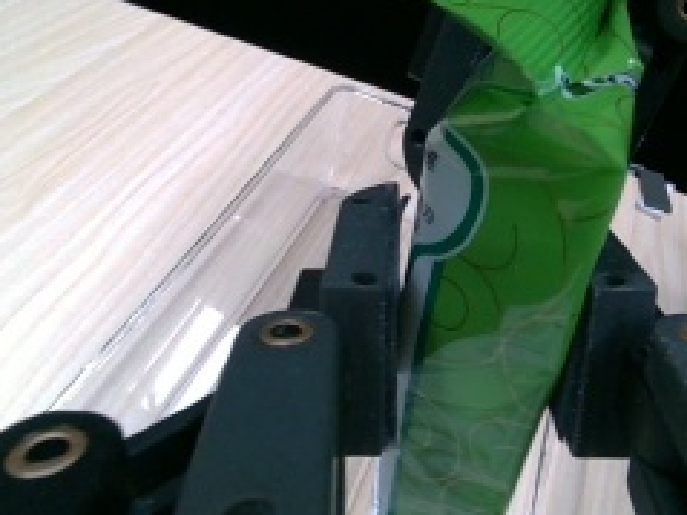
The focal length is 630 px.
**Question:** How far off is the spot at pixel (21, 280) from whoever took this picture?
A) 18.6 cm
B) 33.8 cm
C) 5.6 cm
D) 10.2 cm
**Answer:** B

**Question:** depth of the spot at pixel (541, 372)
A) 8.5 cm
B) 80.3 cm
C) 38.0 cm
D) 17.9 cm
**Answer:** A

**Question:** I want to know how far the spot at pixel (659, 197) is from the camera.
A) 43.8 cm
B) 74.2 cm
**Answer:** A

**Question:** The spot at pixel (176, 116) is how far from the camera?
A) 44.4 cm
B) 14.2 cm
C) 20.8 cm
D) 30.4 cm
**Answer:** A

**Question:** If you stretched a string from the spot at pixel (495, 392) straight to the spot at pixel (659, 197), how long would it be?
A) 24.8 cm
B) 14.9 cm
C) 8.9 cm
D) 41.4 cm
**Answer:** D

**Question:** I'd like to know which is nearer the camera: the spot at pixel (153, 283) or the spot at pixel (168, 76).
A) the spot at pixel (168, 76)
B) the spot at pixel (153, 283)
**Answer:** B

